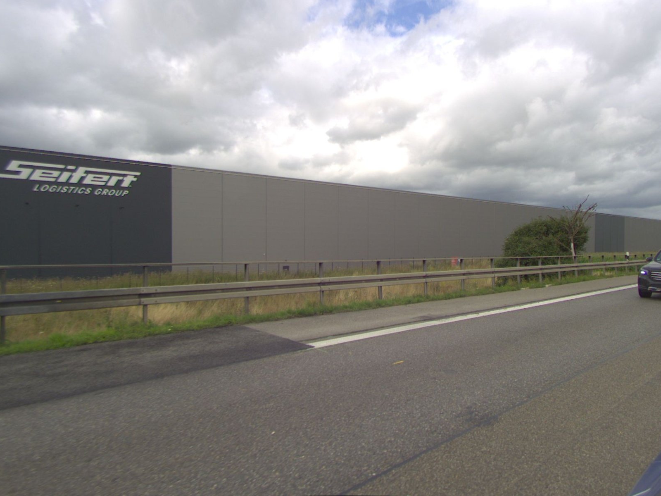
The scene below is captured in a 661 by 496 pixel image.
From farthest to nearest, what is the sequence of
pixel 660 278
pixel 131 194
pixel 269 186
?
pixel 269 186 → pixel 131 194 → pixel 660 278

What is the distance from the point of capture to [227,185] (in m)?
63.3

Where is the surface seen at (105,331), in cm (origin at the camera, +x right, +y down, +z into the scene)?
(-965, 345, 1818)

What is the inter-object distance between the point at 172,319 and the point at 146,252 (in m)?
38.9

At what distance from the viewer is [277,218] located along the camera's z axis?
68464 mm

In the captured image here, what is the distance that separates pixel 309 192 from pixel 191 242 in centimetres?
2196

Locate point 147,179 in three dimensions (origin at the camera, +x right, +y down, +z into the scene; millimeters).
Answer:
(-24781, -9024, 56857)

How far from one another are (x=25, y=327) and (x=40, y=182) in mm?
38112

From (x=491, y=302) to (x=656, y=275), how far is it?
532 cm

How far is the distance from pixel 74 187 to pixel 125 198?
570 cm

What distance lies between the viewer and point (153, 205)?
57452mm

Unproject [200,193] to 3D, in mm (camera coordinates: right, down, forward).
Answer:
(-19012, -7685, 61013)

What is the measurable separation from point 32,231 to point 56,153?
9.37 m

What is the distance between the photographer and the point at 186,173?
59796 mm

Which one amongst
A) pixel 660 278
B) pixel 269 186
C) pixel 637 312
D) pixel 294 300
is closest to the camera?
pixel 637 312

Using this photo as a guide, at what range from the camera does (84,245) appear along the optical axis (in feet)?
173

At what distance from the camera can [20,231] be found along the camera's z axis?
49130 millimetres

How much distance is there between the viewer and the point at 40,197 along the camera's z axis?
5014 cm

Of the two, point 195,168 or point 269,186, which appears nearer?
point 195,168

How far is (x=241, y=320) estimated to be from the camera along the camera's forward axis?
20189 millimetres

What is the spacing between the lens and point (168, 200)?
58.4m

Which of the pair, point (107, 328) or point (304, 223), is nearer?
point (107, 328)

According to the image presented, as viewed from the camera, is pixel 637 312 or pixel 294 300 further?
pixel 294 300
